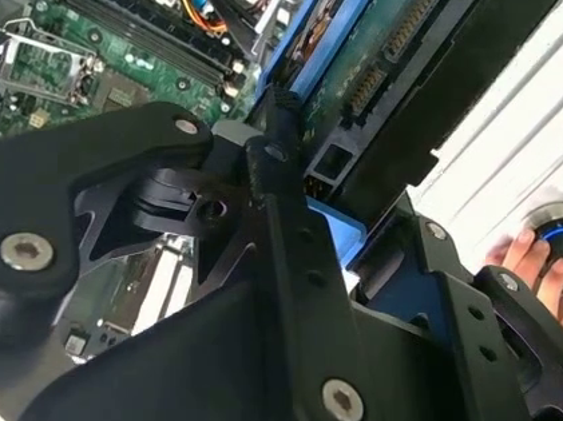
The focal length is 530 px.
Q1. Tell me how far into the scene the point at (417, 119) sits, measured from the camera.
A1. 12 centimetres

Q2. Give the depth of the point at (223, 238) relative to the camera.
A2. 11 centimetres

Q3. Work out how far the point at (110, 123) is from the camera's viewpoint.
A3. 10 centimetres

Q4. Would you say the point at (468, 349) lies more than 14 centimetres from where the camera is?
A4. no

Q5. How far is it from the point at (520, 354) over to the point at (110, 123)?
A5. 9 centimetres

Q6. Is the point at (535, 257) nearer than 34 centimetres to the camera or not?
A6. no

